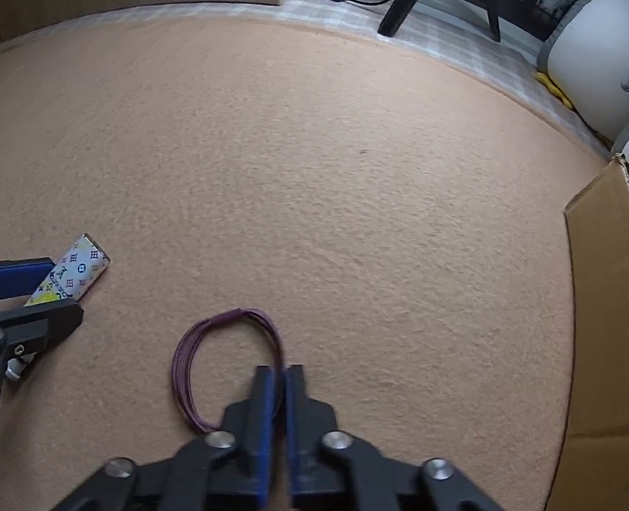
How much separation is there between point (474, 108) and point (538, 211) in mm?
96

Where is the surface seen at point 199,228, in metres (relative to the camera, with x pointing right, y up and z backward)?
(-0.056, 0.014, -0.155)

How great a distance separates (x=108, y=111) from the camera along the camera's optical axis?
0.616 ft

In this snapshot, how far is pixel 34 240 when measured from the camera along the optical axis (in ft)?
0.47

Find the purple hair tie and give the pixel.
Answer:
(224, 364)

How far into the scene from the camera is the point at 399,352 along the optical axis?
14.0cm

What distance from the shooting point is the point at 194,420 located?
114 millimetres

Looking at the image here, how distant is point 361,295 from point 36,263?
15.6 centimetres

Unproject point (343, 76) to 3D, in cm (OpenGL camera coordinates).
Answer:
(2.5, 13.2, -21.6)

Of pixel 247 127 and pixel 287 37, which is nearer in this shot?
pixel 247 127

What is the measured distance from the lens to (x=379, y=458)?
66mm

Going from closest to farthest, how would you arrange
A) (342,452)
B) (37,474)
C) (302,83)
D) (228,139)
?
(342,452)
(37,474)
(228,139)
(302,83)

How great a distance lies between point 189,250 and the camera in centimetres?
15.0

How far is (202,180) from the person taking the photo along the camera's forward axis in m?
0.17

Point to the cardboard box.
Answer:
[606,348]

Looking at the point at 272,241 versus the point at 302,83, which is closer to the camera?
the point at 272,241

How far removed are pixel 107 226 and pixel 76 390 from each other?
87mm

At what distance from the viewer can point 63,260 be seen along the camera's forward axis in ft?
0.39

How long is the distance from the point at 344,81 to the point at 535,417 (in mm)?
245
